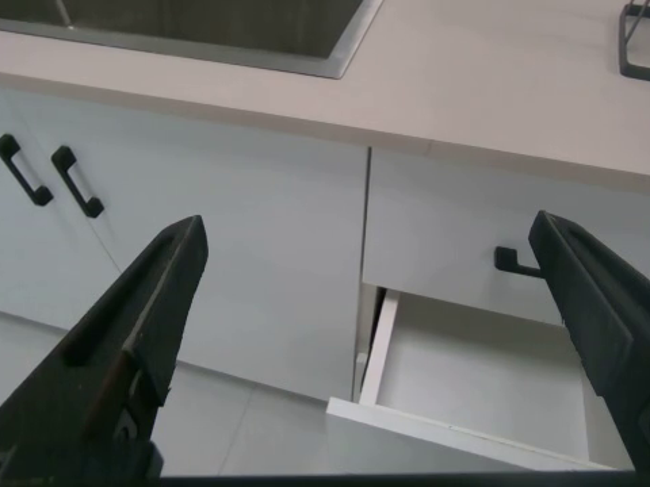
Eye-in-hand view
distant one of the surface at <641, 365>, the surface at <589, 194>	surface at <589, 194>
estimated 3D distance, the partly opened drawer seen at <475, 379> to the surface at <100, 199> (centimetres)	54.1
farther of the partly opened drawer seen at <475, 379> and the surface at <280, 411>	surface at <280, 411>
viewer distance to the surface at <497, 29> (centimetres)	41.7
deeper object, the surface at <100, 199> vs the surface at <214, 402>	surface at <214, 402>
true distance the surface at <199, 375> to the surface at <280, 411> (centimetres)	18.5
